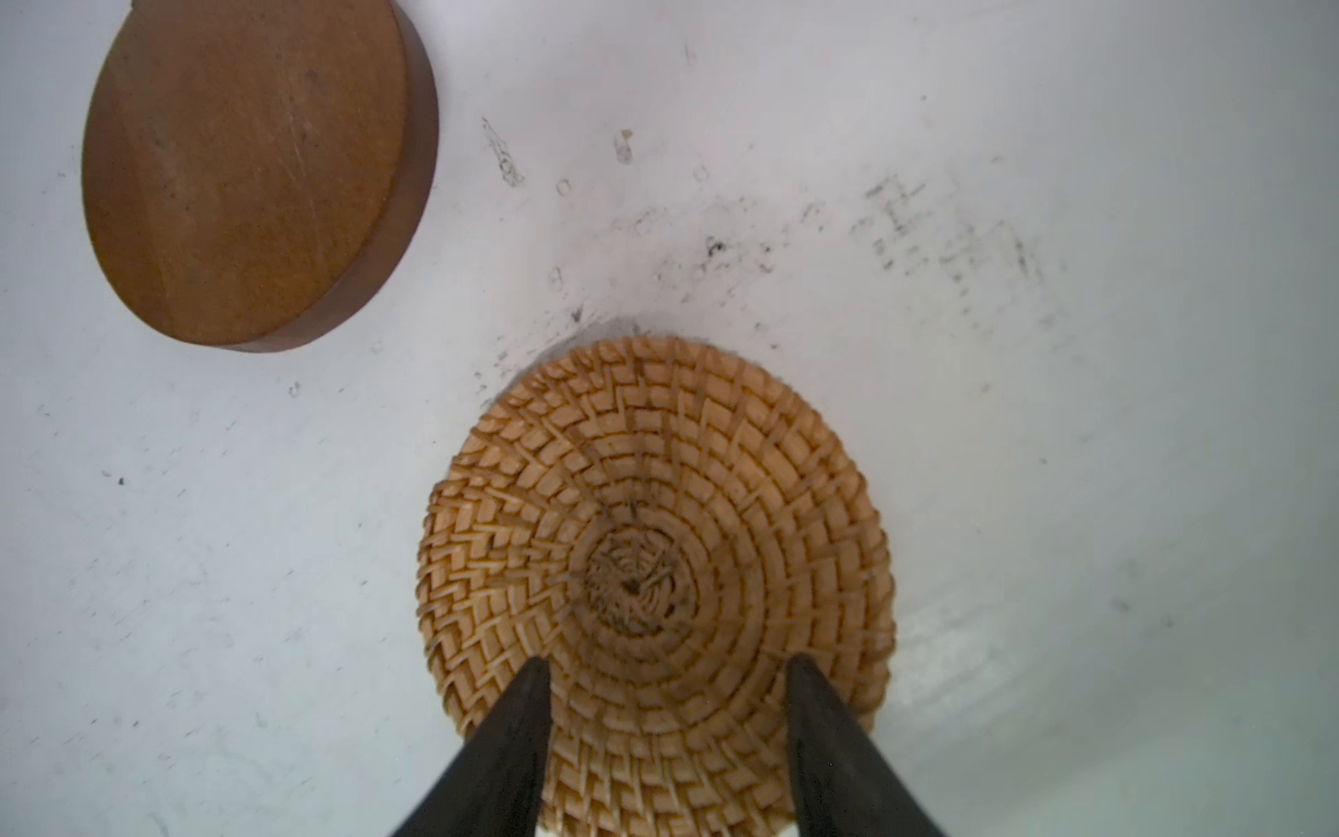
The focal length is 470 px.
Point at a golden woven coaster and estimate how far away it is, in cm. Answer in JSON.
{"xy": [653, 536], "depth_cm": 10.3}
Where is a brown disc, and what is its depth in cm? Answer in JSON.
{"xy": [262, 132], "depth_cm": 12.3}
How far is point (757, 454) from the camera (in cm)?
9.9
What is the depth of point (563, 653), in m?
0.11
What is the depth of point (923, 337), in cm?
10.0
